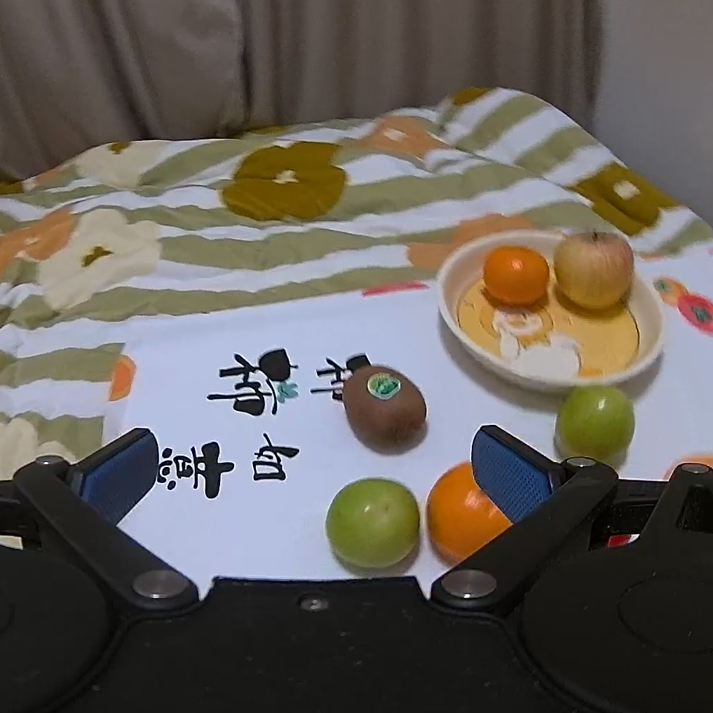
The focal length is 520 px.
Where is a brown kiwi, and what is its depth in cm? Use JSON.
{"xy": [385, 409], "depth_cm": 32.9}
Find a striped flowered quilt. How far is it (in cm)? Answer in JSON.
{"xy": [4, 298], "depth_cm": 85.8}
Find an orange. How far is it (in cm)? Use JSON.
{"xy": [514, 275], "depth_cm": 41.2}
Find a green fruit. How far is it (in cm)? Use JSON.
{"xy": [374, 513], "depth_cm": 25.9}
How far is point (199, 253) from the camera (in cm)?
89.1
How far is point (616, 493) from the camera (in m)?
0.086
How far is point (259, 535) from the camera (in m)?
0.302
